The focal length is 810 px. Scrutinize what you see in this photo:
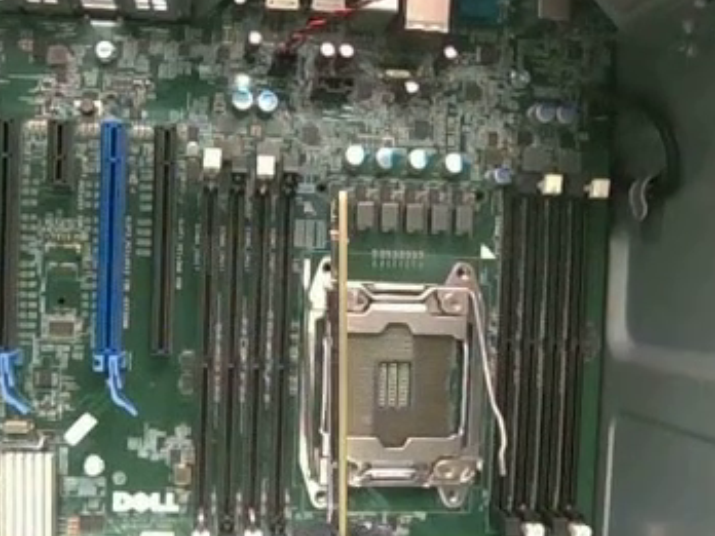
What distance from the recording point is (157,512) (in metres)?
0.32

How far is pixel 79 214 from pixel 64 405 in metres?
0.08

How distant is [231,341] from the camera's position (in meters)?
0.32

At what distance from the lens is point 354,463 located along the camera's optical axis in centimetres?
32.9

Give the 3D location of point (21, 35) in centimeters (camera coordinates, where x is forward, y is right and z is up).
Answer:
(31.0, -13.2, 9.1)

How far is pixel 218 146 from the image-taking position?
32.2 centimetres

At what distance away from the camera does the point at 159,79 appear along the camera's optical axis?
0.32 meters

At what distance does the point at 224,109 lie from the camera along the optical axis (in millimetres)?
324

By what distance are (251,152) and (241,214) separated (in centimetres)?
2.5

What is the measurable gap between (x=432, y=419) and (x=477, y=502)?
42 mm

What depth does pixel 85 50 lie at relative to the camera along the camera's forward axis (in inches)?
12.42

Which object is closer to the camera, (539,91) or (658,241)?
(658,241)

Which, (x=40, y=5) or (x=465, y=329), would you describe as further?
(x=465, y=329)

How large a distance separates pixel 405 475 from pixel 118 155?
17.3cm

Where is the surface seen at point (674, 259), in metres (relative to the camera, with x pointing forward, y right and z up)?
(0.317, 0.119, 0.003)

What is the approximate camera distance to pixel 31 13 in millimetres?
311

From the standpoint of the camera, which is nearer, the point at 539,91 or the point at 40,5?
the point at 40,5

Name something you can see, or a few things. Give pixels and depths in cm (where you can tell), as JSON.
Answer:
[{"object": "empty processor socket", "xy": [409, 376], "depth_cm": 33.6}, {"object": "ram", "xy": [344, 376]}]
